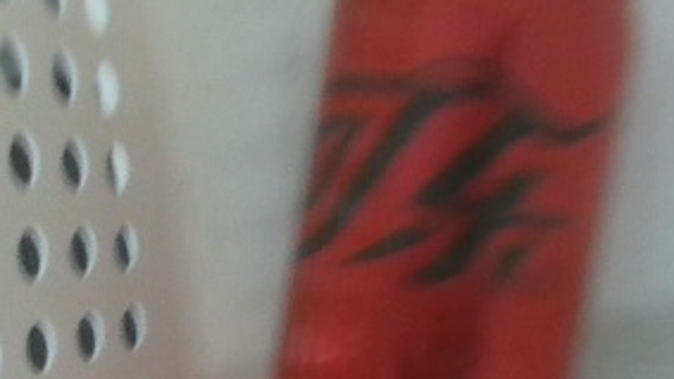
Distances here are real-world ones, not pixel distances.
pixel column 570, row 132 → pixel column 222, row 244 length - 93 mm.
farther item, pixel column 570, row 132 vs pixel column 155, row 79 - Pixel column 155, row 79.
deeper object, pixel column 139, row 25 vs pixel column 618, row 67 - Pixel column 139, row 25.
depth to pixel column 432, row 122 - 173 mm.
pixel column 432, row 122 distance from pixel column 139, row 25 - 88 mm.
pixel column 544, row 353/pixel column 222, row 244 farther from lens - Pixel column 222, row 244.
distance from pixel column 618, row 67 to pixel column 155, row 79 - 104 mm.
